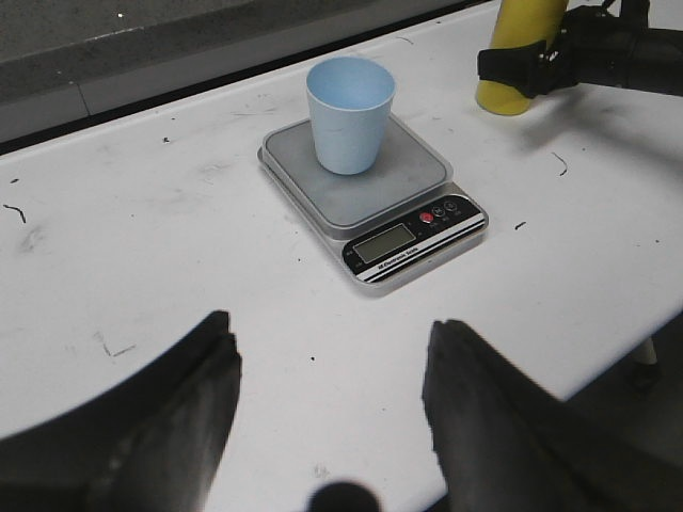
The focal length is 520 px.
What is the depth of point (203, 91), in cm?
62.2
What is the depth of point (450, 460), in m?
0.105
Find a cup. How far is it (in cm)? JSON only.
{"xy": [352, 90], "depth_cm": 46.8}
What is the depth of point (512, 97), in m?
0.594
